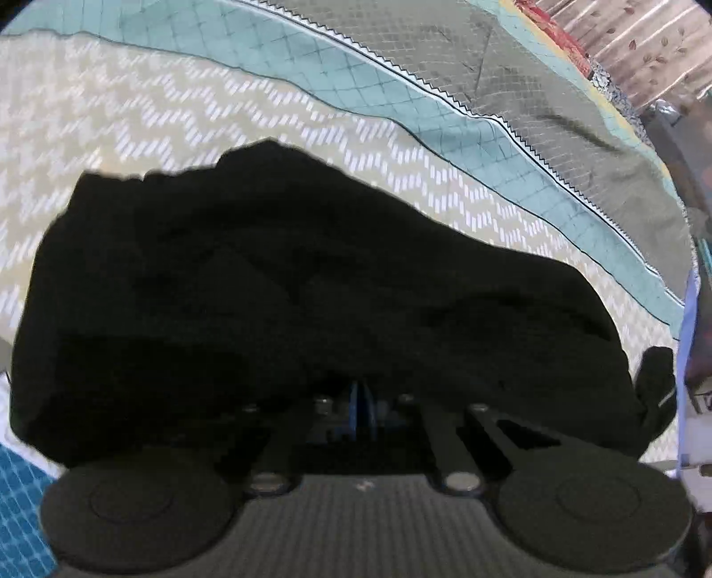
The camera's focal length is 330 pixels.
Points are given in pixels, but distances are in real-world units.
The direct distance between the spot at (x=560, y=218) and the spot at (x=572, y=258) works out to 5.8 cm.
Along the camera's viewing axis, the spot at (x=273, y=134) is 22.4 cm out.
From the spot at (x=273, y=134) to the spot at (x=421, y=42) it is 23.9 cm.
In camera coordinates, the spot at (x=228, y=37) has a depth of 23.1 cm.
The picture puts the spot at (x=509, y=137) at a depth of 34.4 cm.
